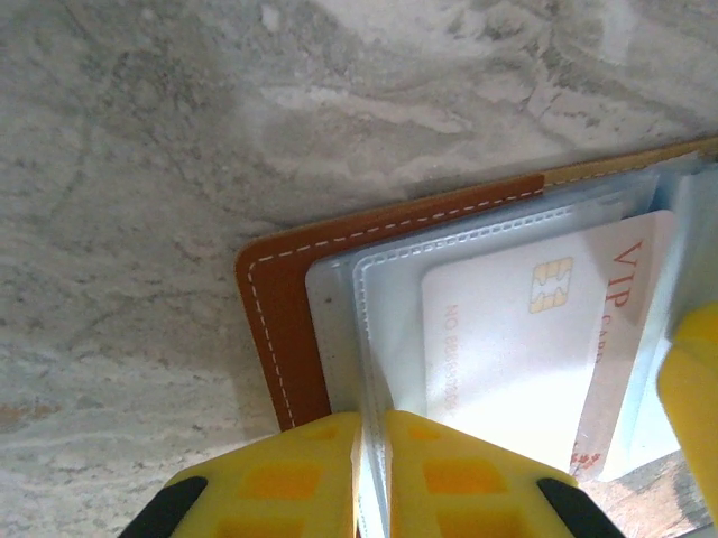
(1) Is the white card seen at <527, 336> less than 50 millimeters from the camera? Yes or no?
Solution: No
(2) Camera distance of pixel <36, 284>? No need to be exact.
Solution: 7 centimeters
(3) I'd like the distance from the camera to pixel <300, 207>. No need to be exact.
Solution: 7 centimeters
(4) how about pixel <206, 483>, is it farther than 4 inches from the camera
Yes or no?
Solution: No
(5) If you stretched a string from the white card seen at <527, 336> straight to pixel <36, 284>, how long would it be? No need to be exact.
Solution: 9 centimeters
